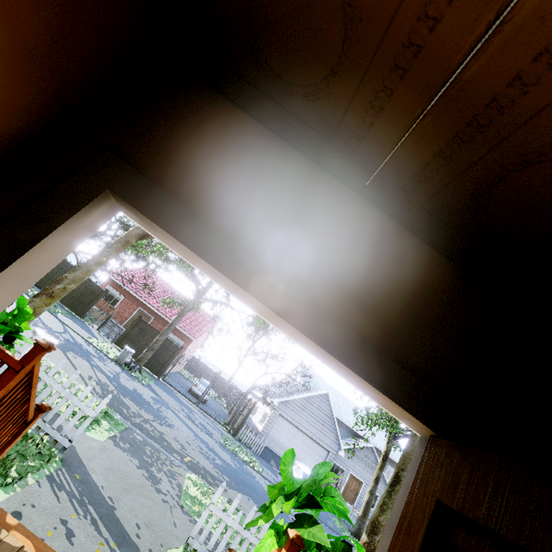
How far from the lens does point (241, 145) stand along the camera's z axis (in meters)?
1.19

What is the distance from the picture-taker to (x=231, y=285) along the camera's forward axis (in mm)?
1026

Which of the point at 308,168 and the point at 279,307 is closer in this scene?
the point at 279,307

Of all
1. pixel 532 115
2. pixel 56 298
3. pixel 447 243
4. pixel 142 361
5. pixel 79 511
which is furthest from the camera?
pixel 142 361

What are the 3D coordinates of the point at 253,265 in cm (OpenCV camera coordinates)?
(-8, -4, 101)

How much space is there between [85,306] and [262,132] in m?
23.2

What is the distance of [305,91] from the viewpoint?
1.03m

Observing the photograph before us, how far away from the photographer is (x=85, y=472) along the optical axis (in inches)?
200

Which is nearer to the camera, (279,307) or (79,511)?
(279,307)

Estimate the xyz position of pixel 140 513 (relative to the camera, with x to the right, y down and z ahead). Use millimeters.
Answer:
(-2503, 4379, 5086)

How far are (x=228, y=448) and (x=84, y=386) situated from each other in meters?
9.22

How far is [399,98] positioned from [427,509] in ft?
4.01

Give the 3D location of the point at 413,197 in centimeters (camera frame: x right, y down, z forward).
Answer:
(55, -31, 110)

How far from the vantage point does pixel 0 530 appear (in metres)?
2.13

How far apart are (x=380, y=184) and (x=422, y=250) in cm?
34

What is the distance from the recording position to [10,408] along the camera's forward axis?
8.82ft

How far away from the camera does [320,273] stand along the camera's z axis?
3.51 ft

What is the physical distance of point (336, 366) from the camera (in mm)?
1029

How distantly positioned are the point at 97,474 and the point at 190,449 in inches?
247

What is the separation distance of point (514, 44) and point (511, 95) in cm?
11

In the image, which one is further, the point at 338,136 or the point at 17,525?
the point at 17,525

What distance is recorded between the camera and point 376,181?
115 centimetres

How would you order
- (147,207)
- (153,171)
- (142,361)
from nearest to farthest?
1. (147,207)
2. (153,171)
3. (142,361)
